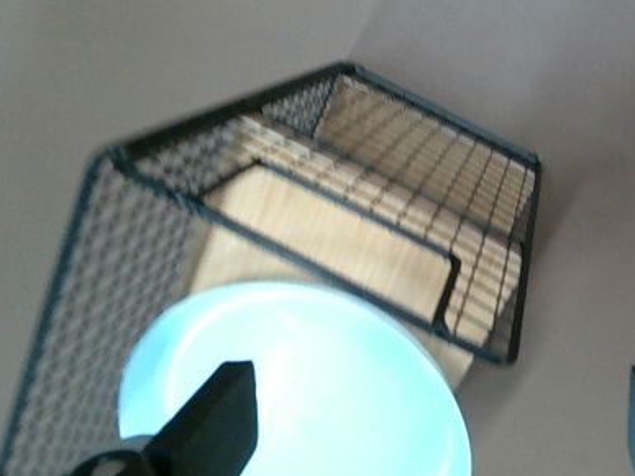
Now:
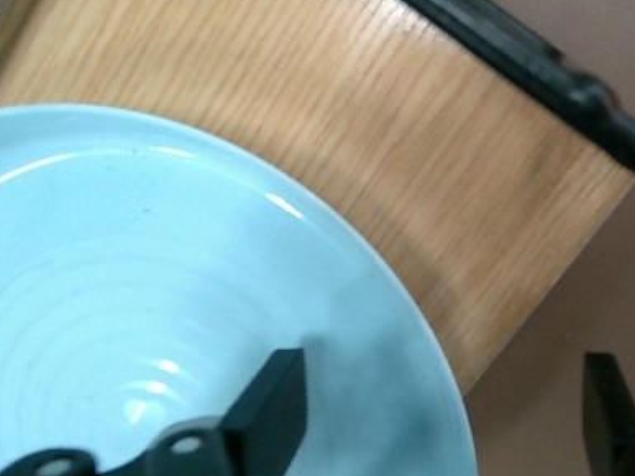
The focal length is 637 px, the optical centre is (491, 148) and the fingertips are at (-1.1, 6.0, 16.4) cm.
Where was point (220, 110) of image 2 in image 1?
[312, 264]
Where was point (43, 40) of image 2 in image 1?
[215, 251]
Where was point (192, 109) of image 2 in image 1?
[298, 266]
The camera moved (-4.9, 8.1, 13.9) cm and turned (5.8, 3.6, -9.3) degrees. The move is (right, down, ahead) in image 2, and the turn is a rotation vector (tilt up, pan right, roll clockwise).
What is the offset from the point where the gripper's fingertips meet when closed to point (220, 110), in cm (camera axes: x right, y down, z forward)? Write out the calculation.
Same point in image 1: (312, 264)
Lens distortion: small
With the camera's turn undone = (312, 264) rotated by (-5.8, -3.6, 9.3) degrees = (241, 300)
Disparity in y = 300 - 110 = 190 px
Pixels from centre = 300 - 148 = 152 px
Depth = (focal length * move down - pixels from centre * move ahead) / disparity = (637 * 8.1 - 152 * 13.9) / 190 = (5159.7 - 2112.8) / 190 = 3046.9 / 190 = 16.0 cm
Right of the camera = (x - centre x) * depth / focal length = (220 - 491) * 16.0 / 637 = -6.8 cm
Down from the camera = (y - centre y) * depth / focal length = (110 - 148) * 16.0 / 637 = -1.0 cm
Offset = (right, down, depth) - fingertips = (-6.8, -1.0, 16.0) - (-1.1, 6.0, 16.4) = (-5.7, -7.0, -0.4) cm
Between the fingers? no
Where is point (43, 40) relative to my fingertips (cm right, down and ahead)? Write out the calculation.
Same point in image 1: (215, 251)
Lens distortion: small
With the camera's turn undone = (215, 251) rotated by (-5.8, -3.6, 9.3) degrees = (141, 270)
Disparity in y = 270 - 40 = 230 px
Pixels from centre = 270 - 148 = 122 px
Depth = (focal length * move down - pixels from centre * move ahead) / disparity = (637 * 8.1 - 122 * 13.9) / 230 = (5159.7 - 1695.8) / 230 = 3463.9 / 230 = 15.1 cm
Right of the camera ~ -10.8 cm
Down from the camera ~ -2.6 cm
Offset = (right, down, depth) - fingertips = (-10.8, -2.6, 15.1) - (-1.1, 6.0, 16.4) = (-9.7, -8.6, -1.3) cm
Between the fingers? no
